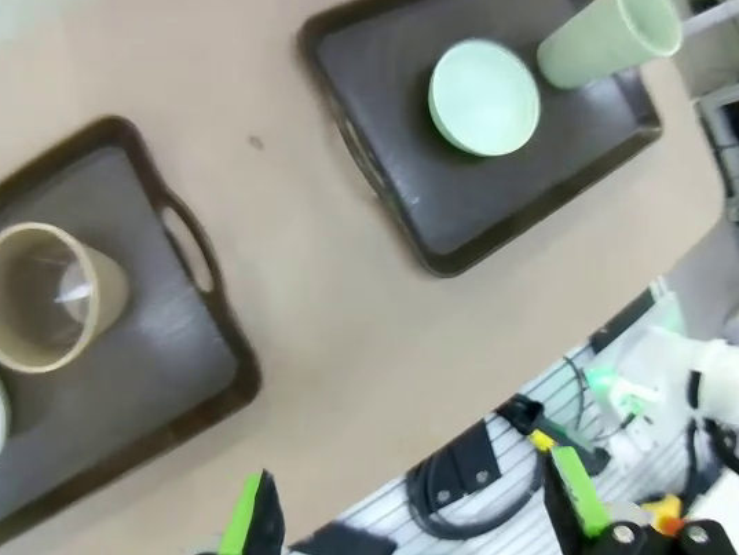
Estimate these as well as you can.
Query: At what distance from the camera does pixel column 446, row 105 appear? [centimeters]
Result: 47.2
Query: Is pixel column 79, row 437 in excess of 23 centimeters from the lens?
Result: Yes
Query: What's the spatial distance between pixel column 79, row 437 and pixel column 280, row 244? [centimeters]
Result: 26.3
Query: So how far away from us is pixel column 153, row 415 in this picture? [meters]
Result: 0.412
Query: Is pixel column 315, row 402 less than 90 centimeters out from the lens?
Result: Yes
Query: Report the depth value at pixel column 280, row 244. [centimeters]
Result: 46.2
